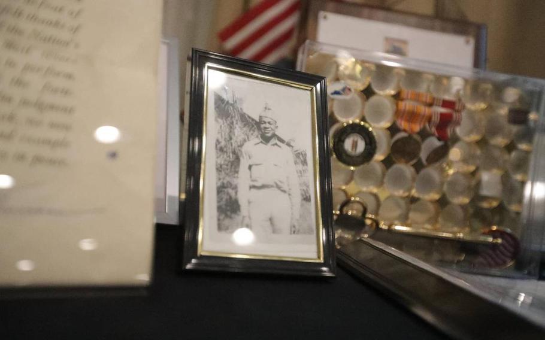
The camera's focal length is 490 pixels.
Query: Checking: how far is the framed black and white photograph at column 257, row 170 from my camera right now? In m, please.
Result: 0.409 m
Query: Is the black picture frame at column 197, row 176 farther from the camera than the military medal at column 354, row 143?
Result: no
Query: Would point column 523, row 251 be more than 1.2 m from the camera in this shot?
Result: no
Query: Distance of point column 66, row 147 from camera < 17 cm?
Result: no
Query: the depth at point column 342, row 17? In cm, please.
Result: 63.6 cm
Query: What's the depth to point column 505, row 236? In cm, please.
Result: 56.3 cm
